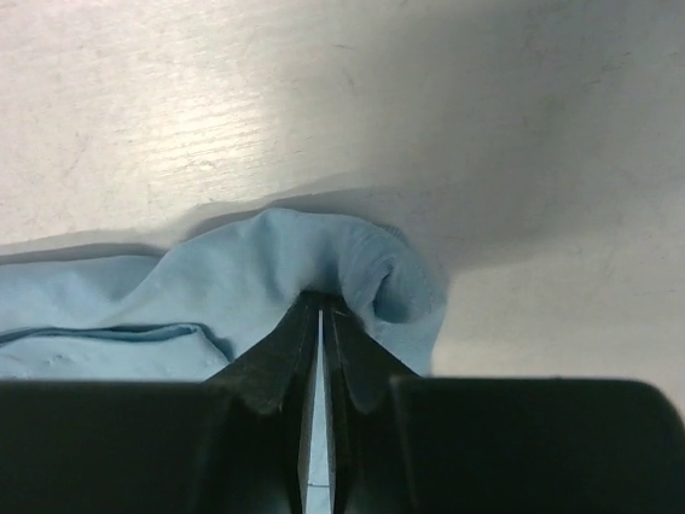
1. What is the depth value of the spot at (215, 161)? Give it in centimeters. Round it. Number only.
13
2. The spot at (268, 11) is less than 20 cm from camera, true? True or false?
True
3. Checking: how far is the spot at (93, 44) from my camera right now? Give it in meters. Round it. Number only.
0.11
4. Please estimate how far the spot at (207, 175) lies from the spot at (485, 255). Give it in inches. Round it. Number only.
3
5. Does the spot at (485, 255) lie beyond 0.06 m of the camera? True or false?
True
